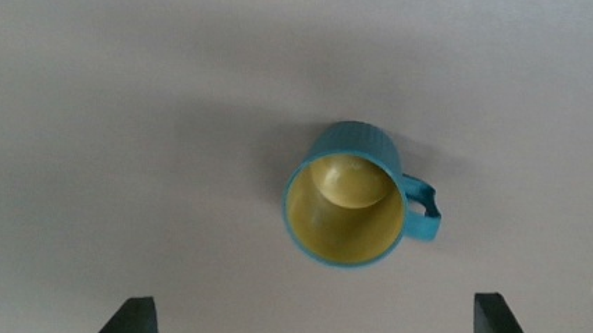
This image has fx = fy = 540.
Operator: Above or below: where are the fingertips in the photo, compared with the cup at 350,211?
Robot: below
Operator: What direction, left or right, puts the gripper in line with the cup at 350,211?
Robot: right
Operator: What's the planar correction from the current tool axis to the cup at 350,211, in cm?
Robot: 1.2 centimetres to the right; 5.4 centimetres down
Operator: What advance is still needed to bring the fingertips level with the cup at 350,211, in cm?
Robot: around 26.5 centimetres
